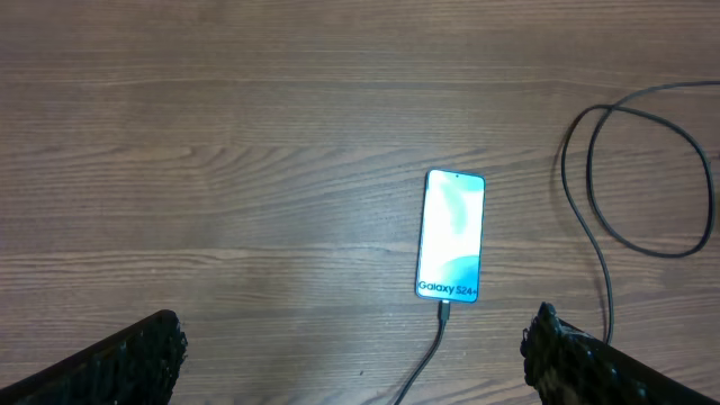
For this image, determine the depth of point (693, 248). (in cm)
48.7 centimeters
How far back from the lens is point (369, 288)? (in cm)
43.1 centimeters
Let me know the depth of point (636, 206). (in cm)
49.1 centimeters
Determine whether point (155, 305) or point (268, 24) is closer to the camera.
point (155, 305)
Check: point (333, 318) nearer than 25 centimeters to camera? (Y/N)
N
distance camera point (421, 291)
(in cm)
42.9 centimeters
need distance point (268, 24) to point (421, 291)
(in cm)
39.7 centimeters
